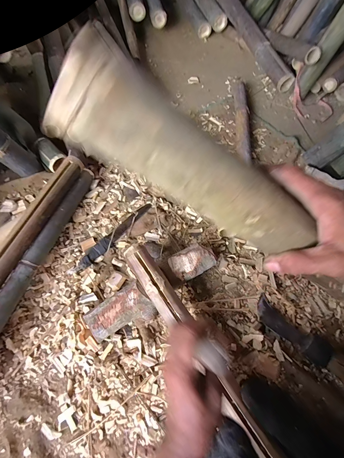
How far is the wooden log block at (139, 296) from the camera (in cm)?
58.1
